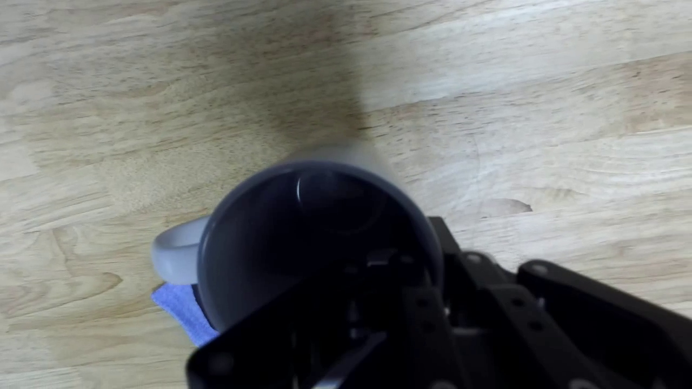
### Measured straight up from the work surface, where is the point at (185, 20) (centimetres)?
approx. 0.0 centimetres

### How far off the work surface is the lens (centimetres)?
approx. 30.9 centimetres

